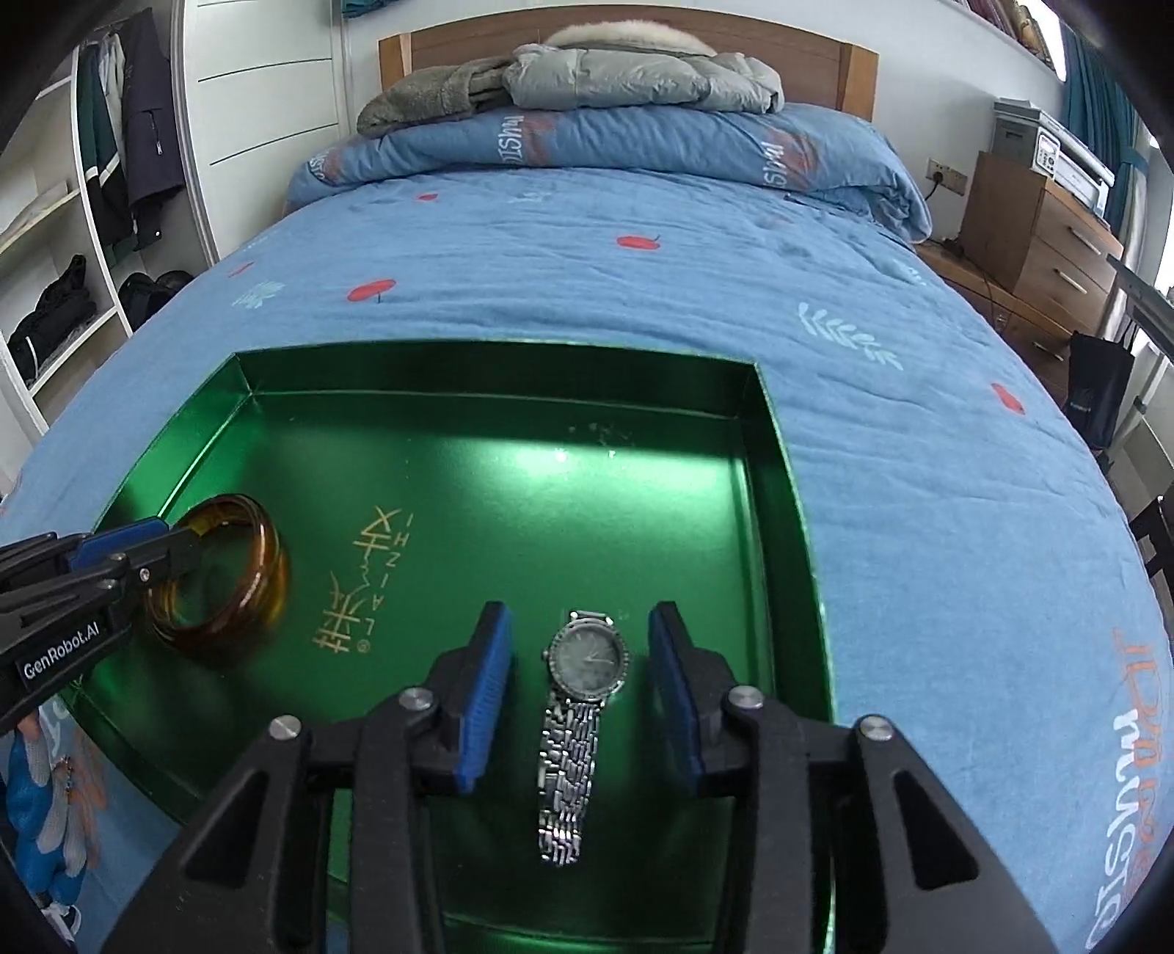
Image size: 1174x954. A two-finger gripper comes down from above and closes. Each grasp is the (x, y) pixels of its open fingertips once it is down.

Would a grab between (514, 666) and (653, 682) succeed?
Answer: Yes

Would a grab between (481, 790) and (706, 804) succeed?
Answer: No

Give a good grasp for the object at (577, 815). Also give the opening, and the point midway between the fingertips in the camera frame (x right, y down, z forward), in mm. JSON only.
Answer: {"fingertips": [[511, 681], [655, 692]], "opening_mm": 42, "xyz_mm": [1, 57, 123]}

